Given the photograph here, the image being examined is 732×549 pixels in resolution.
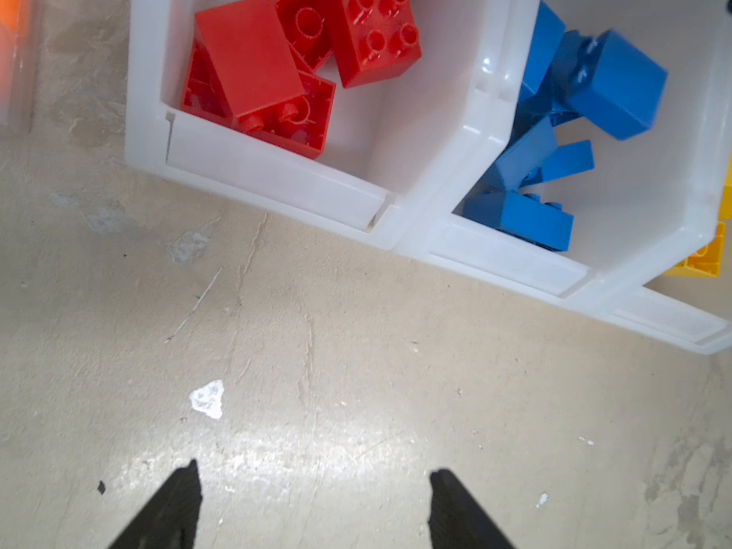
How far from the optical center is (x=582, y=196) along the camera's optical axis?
241 mm

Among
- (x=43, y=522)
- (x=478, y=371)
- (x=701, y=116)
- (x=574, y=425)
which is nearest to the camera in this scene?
(x=43, y=522)

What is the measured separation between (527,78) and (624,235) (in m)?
0.09

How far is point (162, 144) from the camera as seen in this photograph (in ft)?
0.45

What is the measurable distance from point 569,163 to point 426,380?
0.14 m

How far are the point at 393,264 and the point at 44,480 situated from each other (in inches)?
7.55

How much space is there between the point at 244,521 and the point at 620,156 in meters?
0.26

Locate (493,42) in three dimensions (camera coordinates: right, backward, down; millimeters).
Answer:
(45, -149, -79)

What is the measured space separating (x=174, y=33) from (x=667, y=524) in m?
0.43

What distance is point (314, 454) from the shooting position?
0.21 m

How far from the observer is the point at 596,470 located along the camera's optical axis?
11.65 inches

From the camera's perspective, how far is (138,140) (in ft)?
0.44

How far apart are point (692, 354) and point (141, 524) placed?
1.288 feet

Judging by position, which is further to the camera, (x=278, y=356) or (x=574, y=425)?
(x=574, y=425)

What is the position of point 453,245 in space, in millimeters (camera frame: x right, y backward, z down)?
(39, -192, -13)

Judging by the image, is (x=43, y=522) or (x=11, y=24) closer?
(x=11, y=24)

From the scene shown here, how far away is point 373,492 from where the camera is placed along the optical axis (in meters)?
0.22

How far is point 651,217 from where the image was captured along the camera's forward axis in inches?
8.15

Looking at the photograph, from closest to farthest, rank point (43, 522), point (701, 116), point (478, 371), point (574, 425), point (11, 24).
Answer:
point (11, 24)
point (43, 522)
point (701, 116)
point (478, 371)
point (574, 425)

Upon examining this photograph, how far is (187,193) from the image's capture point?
176 millimetres

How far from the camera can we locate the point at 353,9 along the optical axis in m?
0.16

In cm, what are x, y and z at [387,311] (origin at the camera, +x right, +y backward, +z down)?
(1.0, -22.3, 1.9)
